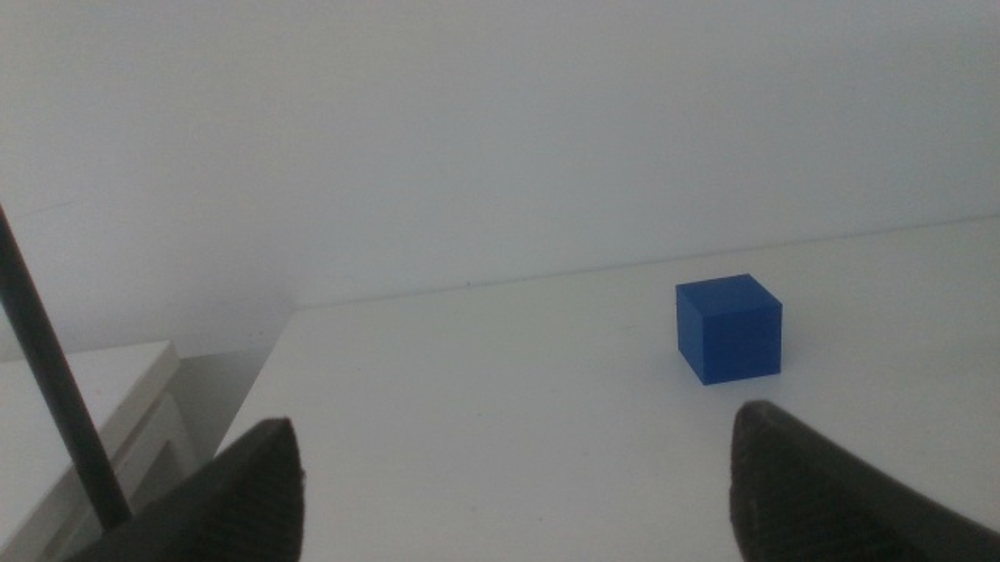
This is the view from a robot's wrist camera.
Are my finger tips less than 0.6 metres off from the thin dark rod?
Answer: yes
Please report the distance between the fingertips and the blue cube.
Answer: 0.336 metres in a straight line.
